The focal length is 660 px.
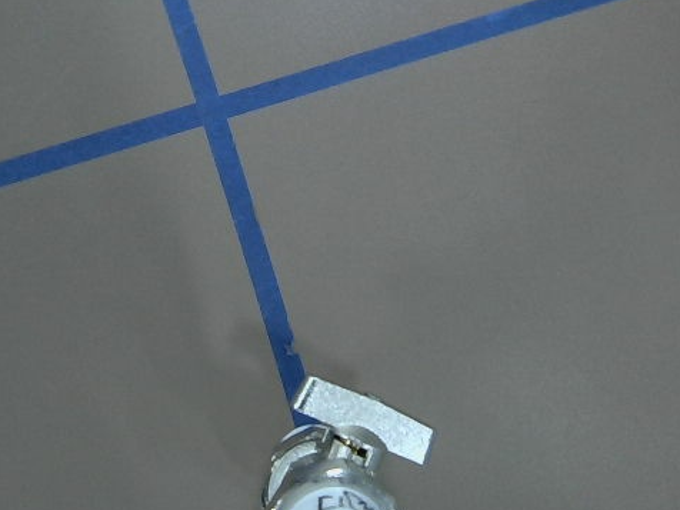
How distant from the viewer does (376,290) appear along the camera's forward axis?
273 mm

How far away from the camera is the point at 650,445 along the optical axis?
28.5 cm

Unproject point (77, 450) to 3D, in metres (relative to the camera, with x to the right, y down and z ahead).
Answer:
(-0.105, 0.078, 0.262)

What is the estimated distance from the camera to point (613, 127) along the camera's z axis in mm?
283

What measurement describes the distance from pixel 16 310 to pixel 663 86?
285 millimetres

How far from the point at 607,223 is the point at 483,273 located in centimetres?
5.7

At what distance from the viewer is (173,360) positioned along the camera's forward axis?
0.266 metres

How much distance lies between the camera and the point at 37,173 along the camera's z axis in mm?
259

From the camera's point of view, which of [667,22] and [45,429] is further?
[667,22]

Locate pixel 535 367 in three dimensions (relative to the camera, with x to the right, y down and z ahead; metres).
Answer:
(0.080, 0.046, 0.280)

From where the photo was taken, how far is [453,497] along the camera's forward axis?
0.277 metres

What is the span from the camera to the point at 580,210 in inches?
11.10

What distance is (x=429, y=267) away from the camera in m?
0.276

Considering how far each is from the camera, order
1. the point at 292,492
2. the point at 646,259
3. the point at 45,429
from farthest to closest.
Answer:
the point at 646,259, the point at 45,429, the point at 292,492

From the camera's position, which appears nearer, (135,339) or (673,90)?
(135,339)

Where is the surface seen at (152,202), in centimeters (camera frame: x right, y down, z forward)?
(-7.7, -2.2, 26.4)

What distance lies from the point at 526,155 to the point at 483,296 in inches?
2.43

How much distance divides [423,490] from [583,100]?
175 mm

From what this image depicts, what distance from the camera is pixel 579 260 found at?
28.2cm

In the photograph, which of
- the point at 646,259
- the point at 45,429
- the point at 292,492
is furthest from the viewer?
the point at 646,259

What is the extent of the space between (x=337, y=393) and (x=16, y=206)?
0.150 m

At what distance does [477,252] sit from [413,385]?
0.199ft
